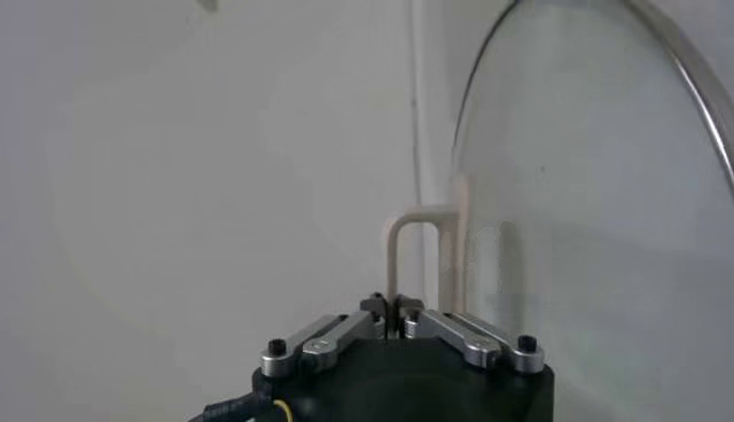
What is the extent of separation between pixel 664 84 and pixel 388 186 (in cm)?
45.5

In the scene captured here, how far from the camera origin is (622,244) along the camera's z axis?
0.427ft

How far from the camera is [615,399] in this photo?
0.139 metres

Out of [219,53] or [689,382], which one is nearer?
[689,382]

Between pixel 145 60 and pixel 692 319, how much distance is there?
643 mm

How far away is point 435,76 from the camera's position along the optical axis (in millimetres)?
406

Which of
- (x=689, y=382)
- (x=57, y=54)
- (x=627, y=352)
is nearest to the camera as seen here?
(x=689, y=382)

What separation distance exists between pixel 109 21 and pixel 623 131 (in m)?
0.647

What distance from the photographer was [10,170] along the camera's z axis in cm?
54.9

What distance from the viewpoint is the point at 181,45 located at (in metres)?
0.531

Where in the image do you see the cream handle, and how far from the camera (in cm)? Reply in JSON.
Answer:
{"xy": [419, 248], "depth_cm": 57.2}

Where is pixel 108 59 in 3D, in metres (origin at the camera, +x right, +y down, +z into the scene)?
(-0.373, -0.221, 0.529)

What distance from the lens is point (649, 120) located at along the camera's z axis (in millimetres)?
115

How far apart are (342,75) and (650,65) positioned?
0.470 m

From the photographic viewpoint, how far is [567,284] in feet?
0.542

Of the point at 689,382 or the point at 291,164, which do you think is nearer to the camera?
the point at 689,382

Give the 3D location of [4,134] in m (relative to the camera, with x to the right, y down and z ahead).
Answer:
(-0.531, -0.116, 0.542)

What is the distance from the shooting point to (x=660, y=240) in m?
0.114
